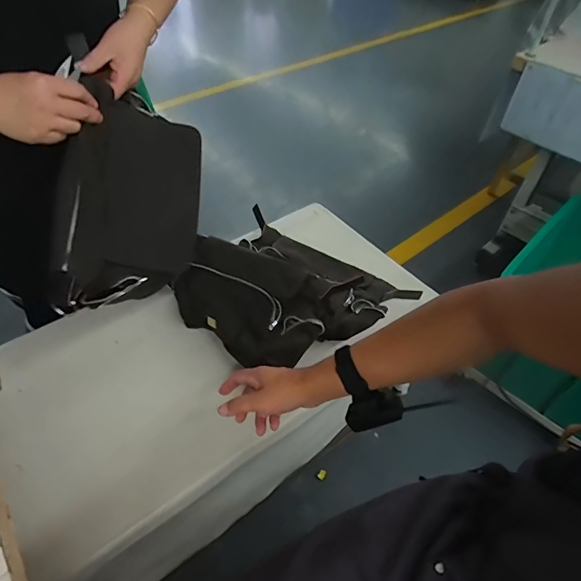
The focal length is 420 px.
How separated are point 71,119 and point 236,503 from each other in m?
0.691

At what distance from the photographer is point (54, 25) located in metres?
0.560

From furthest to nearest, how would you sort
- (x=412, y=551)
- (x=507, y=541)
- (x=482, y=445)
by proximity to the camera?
1. (x=482, y=445)
2. (x=412, y=551)
3. (x=507, y=541)

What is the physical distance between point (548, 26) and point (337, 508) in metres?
1.468

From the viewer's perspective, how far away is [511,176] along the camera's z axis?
6.675 ft

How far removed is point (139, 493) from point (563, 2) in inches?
58.13

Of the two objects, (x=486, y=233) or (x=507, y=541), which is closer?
(x=507, y=541)

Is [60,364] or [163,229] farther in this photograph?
[60,364]

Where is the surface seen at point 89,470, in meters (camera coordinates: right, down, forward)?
(-0.314, 0.281, 0.653)

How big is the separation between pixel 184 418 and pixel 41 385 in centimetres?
25.4

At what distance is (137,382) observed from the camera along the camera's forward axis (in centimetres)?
75.1

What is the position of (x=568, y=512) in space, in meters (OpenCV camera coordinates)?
(0.196, 0.156, 0.295)

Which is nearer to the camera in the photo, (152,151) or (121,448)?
(152,151)

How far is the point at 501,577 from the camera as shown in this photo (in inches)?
13.68

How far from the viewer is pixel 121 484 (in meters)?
0.655

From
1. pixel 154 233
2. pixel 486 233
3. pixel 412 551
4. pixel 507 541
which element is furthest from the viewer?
pixel 486 233

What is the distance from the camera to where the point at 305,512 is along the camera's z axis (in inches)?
46.41

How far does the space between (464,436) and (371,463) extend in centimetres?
26.1

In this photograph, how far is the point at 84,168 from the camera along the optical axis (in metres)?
0.556

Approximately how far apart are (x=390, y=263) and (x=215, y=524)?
64.3cm

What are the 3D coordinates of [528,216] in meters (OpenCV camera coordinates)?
(0.923, -0.287, 1.627)

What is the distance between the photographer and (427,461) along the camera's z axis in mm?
1089

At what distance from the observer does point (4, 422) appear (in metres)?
0.665
